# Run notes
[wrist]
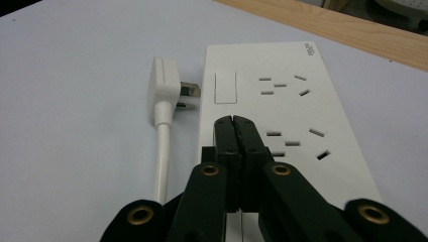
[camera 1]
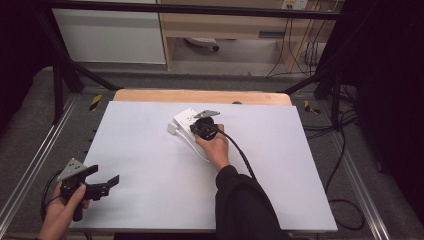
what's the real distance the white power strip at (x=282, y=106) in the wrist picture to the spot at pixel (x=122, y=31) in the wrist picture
Around 0.204 meters.
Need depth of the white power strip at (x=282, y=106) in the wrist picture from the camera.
0.132 meters or so.
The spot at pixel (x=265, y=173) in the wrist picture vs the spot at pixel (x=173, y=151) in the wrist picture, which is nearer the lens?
Closer: the spot at pixel (x=265, y=173) in the wrist picture
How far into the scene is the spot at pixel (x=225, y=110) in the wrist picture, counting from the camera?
About 0.133 meters.
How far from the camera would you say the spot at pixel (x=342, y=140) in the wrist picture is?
The spot at pixel (x=342, y=140) in the wrist picture sits about 0.116 meters away.
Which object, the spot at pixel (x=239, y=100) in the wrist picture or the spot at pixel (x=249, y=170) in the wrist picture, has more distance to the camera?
The spot at pixel (x=239, y=100) in the wrist picture is the more distant one.
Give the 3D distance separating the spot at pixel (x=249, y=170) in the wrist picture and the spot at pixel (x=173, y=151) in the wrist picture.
Best guess: 0.082 meters.
